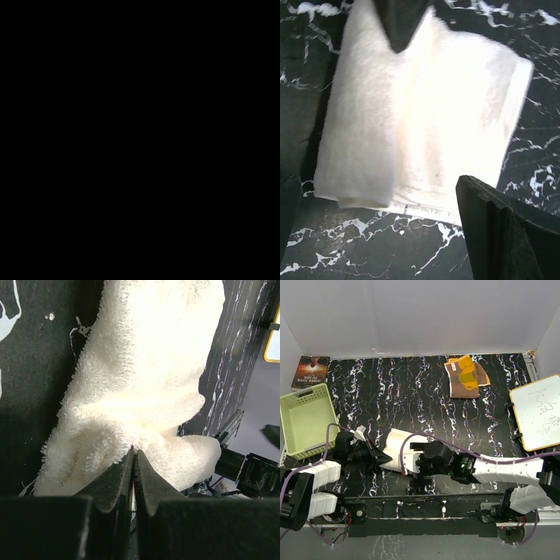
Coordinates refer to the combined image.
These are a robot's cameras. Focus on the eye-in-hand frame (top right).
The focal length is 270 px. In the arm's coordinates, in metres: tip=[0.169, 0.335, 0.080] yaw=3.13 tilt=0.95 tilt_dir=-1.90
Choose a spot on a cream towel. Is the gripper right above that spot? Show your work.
Cream towel: pixel (420, 121)
Going straight down, the gripper lands at: (369, 177)
Error right in the image ≈ 0.058 m
Error up in the image ≈ 0.040 m
Image right, in the arm's axes = (cos(yaw), sin(yaw)) = (cos(3.13), sin(3.13)) = (-1.000, 0.012)
Image up, in the arm's axes = (-sin(yaw), cos(yaw)) = (-0.012, -1.000)
Move = error right × image right + error up × image up = 0.058 × (-1.000, 0.012) + 0.040 × (-0.012, -1.000) = (-0.058, -0.039) m
New position = tip + move = (0.169, 0.335) + (-0.058, -0.039) = (0.111, 0.296) m
Distance to move = √((-0.058)² + (-0.039)²) = 0.070 m
Lined up (within 0.02 m)? 0.070 ≥ 0.02, so no
